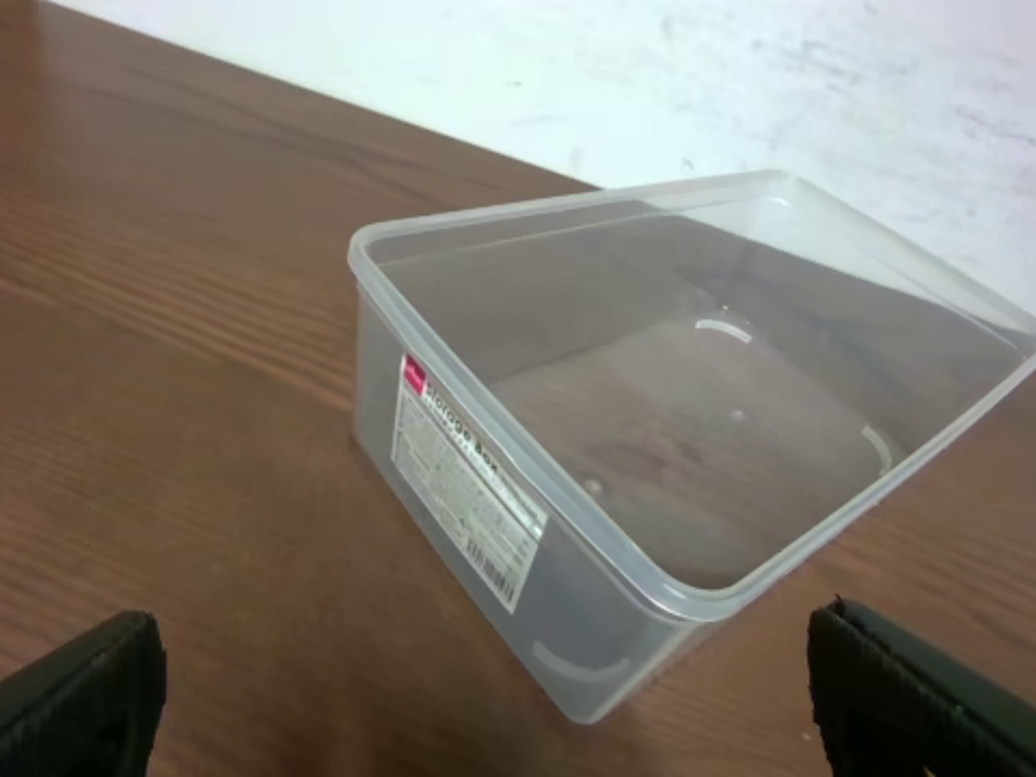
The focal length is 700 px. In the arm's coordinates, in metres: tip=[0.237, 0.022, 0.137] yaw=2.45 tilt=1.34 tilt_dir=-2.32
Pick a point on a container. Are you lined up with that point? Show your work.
Container: at (670, 363)
Spot straight below the gripper: below the picture
Error right in the picture ≈ 0.136 m
Error up in the picture ≈ 0.287 m
Picture right, in the arm's axes = (cos(yaw), sin(yaw)) = (cos(2.45), sin(2.45)) = (-0.770, 0.638)
Picture up, in the arm's axes = (-sin(yaw), cos(yaw)) = (-0.638, -0.770)
Move = error right * picture right + error up * picture up = 0.136 * (-0.770, 0.638) + 0.287 * (-0.638, -0.770) = (-0.288, -0.134) m
Target = tip + move = (0.237, 0.022) + (-0.288, -0.134) = (-0.051, -0.112) m
Length of the move = sqrt((-0.288)^2 + (-0.134)^2) = 0.318 m
Lined up (within 0.02 m)? 0.318 >= 0.02, so no
